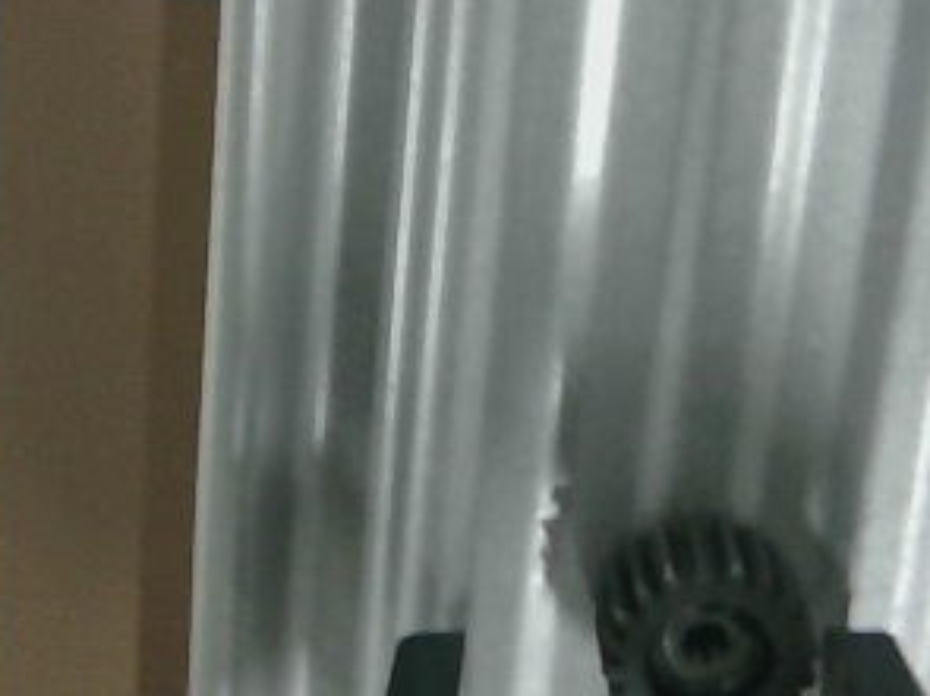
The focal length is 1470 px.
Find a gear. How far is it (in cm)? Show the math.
Location: (707, 647)
Edge pixels: (604, 661), (804, 604)
Span in pixels = √((804 - 604)² + (661 - 604)²) = 208 px
Actual span ≈ 2.1 cm
Depth = focal length · actual span / span in pixels = 1470 · 2.1 / 208 = 14.8 cm
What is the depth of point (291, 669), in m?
0.157
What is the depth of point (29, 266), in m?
0.151
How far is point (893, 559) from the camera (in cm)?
15.5
